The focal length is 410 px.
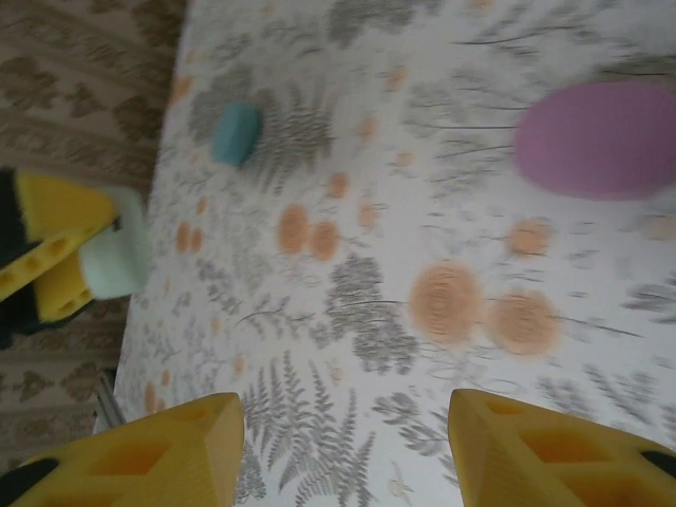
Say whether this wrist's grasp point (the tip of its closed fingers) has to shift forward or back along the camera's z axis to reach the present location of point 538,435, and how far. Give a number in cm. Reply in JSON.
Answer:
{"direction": "back", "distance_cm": 2.3}

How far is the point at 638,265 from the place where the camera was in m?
0.154

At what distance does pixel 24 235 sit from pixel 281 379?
0.636 feet

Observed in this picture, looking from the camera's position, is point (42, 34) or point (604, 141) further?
point (42, 34)

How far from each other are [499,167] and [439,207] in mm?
37

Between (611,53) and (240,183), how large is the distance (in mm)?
304

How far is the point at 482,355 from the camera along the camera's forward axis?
0.642 ft

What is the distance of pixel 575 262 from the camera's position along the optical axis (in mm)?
170

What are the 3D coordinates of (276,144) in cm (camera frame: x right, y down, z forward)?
(-5.5, -9.3, 35.2)

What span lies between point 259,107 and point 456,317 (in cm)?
27.6

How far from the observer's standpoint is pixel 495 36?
8.23 inches

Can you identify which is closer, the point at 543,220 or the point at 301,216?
the point at 543,220

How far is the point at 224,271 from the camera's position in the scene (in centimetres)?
39.5

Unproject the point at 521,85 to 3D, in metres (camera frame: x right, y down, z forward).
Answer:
(0.086, -0.081, 0.196)

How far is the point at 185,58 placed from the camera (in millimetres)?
545

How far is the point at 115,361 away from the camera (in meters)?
0.679

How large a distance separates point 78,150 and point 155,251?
0.195m

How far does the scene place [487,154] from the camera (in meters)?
0.205

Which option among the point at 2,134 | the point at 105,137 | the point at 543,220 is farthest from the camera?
the point at 105,137

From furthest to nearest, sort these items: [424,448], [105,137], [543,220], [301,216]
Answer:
[105,137]
[301,216]
[424,448]
[543,220]

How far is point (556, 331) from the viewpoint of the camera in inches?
6.80

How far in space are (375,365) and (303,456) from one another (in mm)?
94

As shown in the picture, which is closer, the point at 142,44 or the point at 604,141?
the point at 604,141

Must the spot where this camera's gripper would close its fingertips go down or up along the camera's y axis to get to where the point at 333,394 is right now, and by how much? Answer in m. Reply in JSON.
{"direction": "down", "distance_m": 0.056}

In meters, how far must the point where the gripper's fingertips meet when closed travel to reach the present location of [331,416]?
0.187

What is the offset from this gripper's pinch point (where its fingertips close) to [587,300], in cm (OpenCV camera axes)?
(9.8, -1.7, 7.2)

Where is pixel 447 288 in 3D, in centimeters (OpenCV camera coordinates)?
(5.5, 1.8, 21.4)
